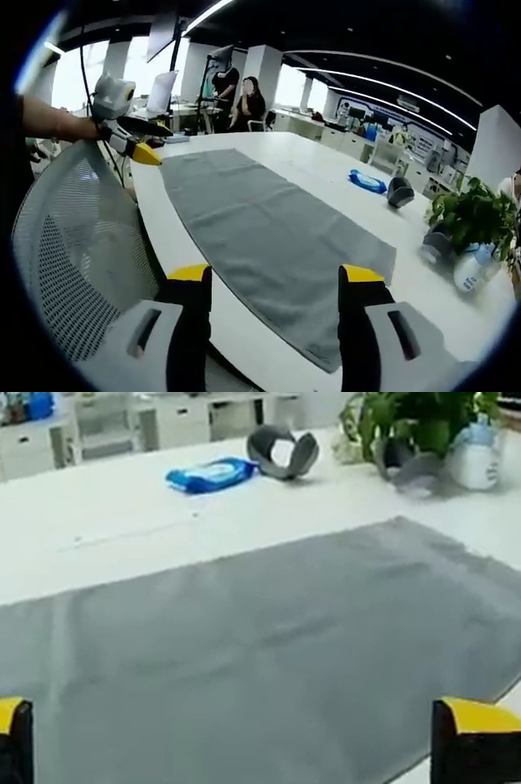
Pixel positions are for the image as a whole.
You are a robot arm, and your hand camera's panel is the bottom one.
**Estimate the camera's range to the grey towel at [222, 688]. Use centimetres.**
Its depth is about 31 cm.

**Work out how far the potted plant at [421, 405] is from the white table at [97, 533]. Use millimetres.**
About 667 mm apart.

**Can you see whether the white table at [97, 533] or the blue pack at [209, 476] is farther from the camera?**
The blue pack is deeper.

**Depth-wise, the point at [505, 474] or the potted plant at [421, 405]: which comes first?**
The nearer one is the potted plant at [421, 405].

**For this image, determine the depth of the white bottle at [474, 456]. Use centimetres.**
67 cm.

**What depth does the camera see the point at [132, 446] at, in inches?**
Approximately 101 in.

